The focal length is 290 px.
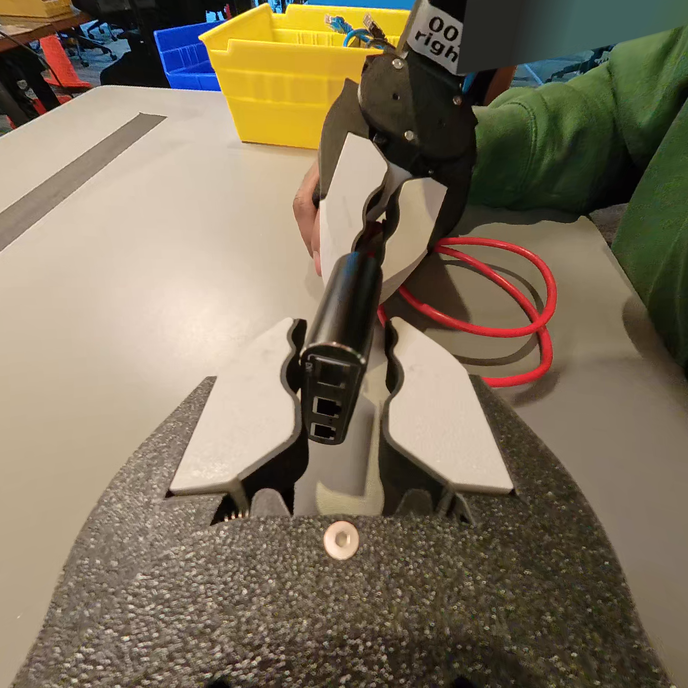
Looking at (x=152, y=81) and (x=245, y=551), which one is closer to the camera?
(x=245, y=551)

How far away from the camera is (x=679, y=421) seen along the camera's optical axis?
182 mm

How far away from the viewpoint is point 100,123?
0.432 m

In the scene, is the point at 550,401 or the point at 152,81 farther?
the point at 152,81

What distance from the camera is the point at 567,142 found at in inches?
10.06

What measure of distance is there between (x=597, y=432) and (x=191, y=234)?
363mm

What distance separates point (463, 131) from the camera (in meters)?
0.172

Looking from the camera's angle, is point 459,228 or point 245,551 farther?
point 459,228

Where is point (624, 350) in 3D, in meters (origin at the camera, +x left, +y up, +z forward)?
(-0.206, -0.005, 0.212)

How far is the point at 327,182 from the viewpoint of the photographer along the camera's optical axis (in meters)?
0.153

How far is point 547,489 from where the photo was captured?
0.200 ft

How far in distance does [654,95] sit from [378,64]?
0.765 ft

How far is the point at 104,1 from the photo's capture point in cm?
124.0

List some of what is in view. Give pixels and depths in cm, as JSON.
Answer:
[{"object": "grey table", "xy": [148, 261], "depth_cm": 26.2}, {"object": "blue bin", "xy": [186, 60], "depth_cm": 55.8}, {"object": "yellow bin", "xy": [290, 78], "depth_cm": 32.6}]

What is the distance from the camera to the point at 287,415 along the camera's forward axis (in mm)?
78

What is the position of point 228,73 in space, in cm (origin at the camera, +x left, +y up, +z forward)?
(13.4, 31.3, 33.5)

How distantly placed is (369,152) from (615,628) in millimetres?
190

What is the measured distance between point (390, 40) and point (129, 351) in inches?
20.76
